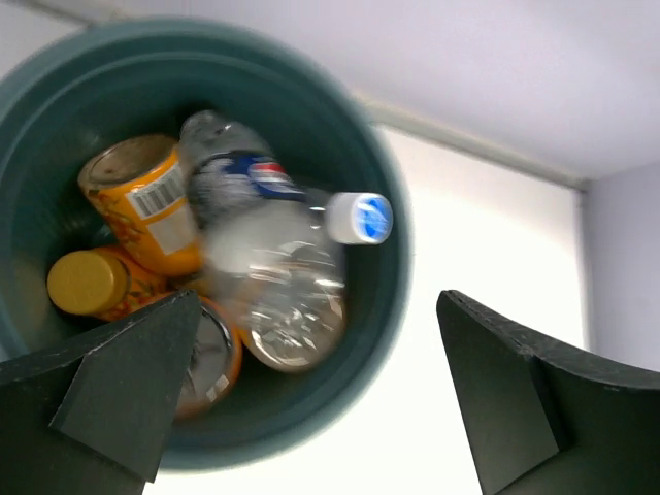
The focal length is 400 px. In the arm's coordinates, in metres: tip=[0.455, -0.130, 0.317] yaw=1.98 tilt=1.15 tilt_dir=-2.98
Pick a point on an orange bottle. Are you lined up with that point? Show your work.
Orange bottle: at (99, 283)
Where the gripper would land if lowered vertically: (241, 311)
Offset right in the image ≈ -0.076 m
Offset up in the image ≈ 0.016 m
Image right, in the arm's axes = (cos(yaw), sin(yaw)) = (cos(1.98), sin(1.98)) = (-0.398, 0.917)
Image up, in the arm's axes = (-sin(yaw), cos(yaw)) = (-0.917, -0.398)
Move = offset right · image right + offset up · image up = -0.076 · (-0.398, 0.917) + 0.016 · (-0.917, -0.398) = (0.016, -0.076) m
Goal = tip + move = (0.455, -0.130) + (0.016, -0.076) = (0.471, -0.206) m
Distance to move = √(0.016² + (-0.076)²) = 0.078 m
Lined up (within 0.02 m)? 0.078 ≥ 0.02, so no
